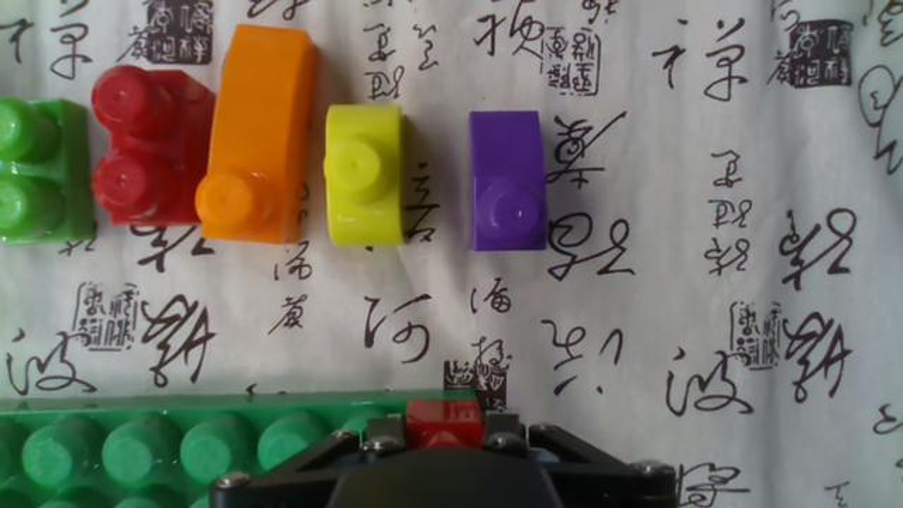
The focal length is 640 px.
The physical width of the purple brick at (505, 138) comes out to 1.2 inches.
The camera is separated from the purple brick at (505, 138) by 10.8 inches.
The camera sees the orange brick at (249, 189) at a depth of 9.5 inches.
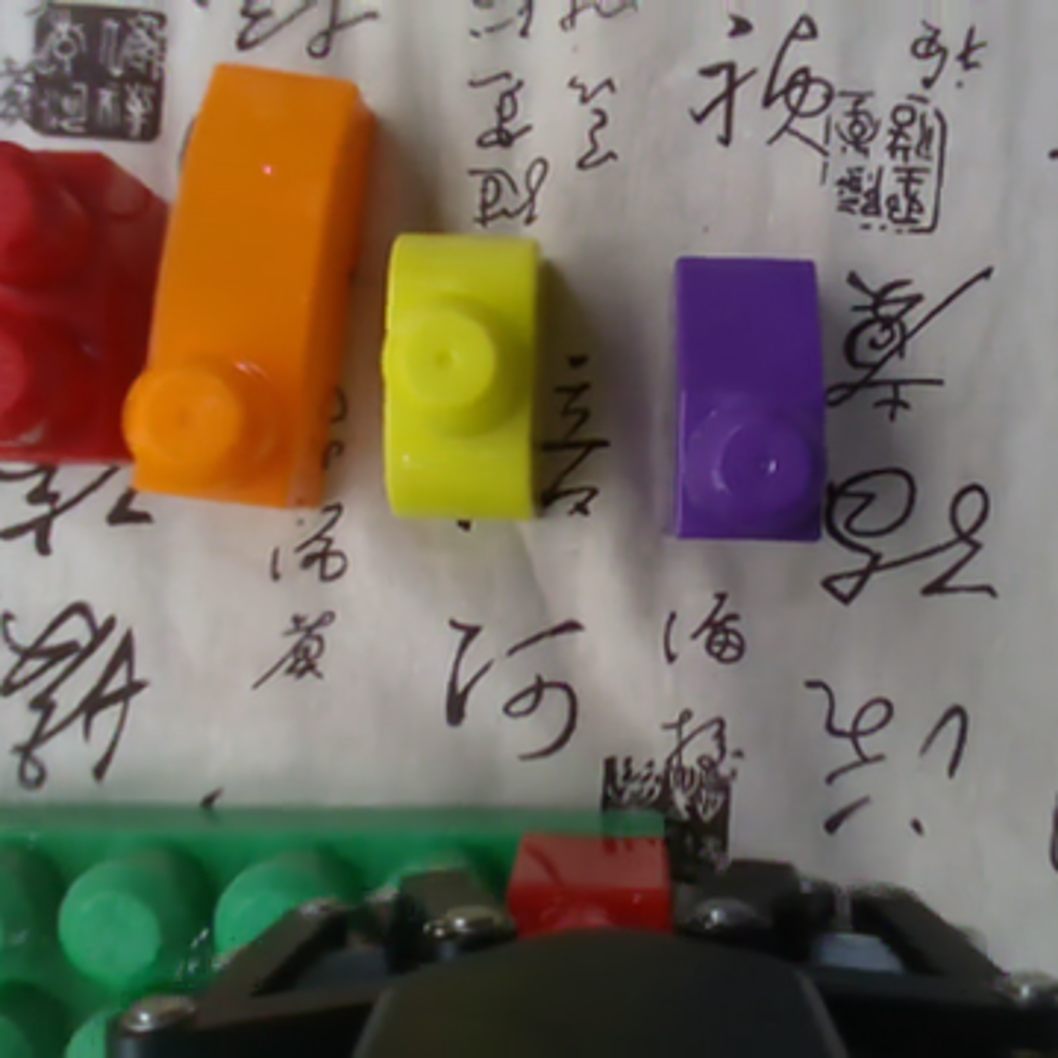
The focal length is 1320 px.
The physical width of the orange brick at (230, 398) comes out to 1.5 inches.
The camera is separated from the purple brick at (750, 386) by 10.8 inches.
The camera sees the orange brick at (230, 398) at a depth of 9.8 inches.
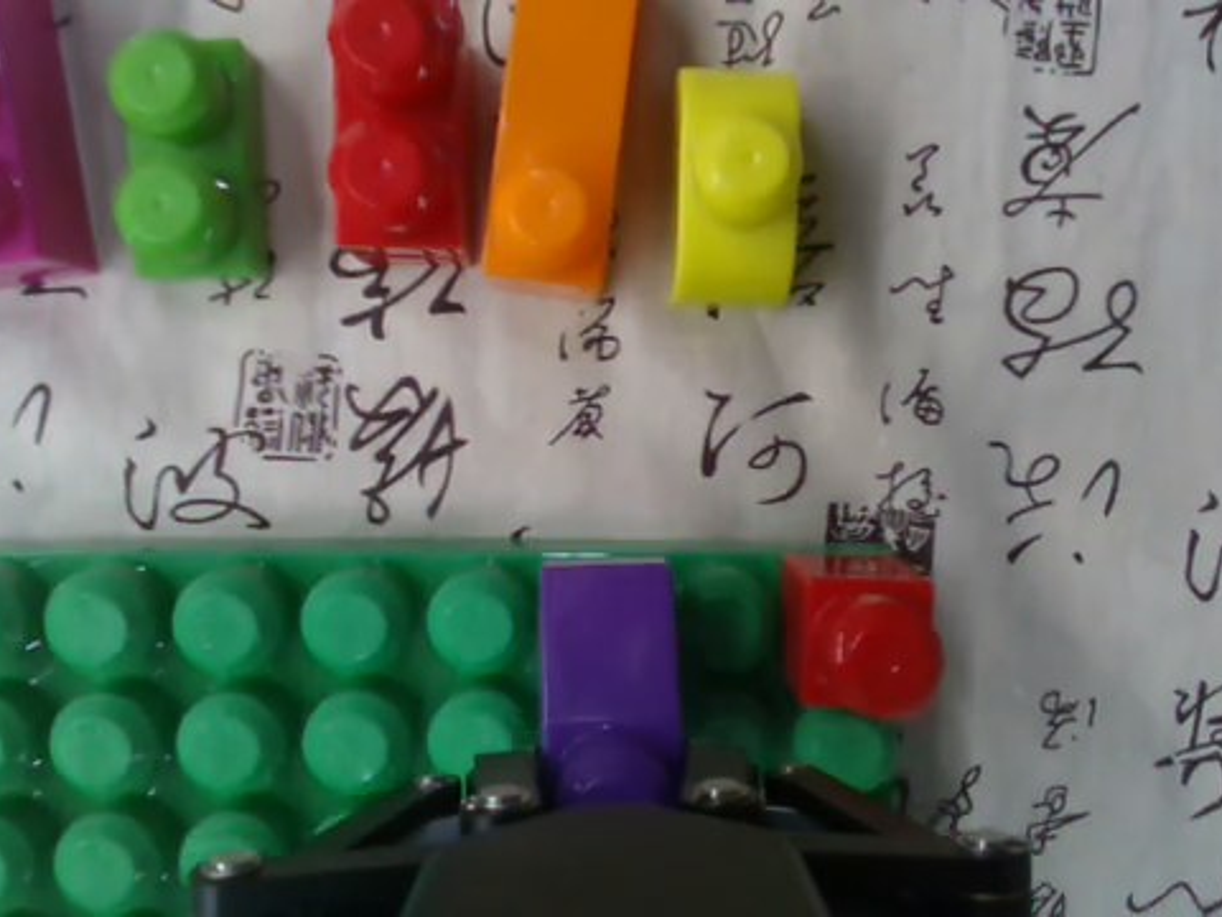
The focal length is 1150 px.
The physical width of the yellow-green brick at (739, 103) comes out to 1.2 inches.
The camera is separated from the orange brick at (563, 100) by 11.3 inches.
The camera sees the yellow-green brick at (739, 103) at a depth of 11.4 inches.
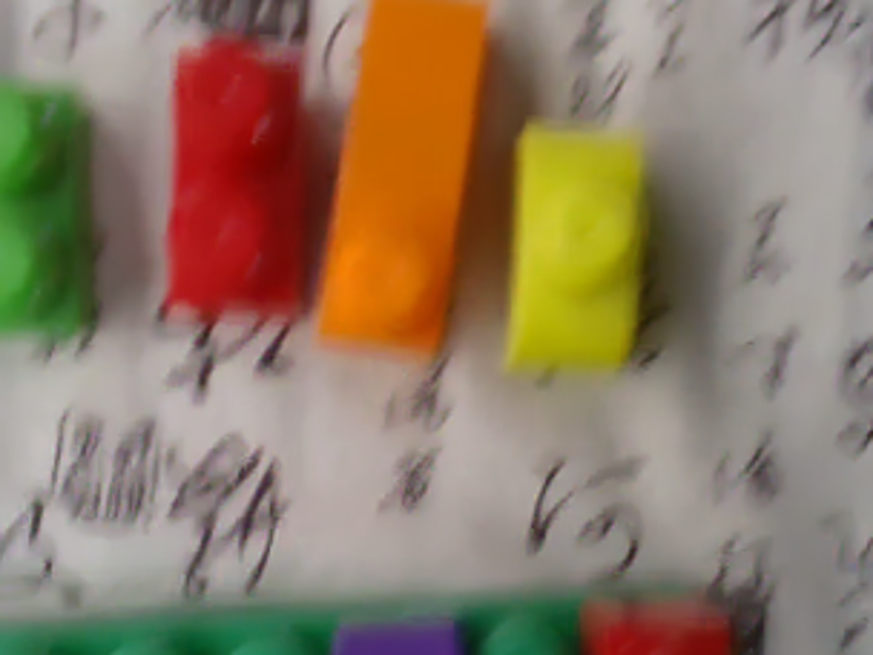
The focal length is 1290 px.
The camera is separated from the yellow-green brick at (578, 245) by 12.0 inches.
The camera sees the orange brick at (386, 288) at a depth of 11.9 inches.
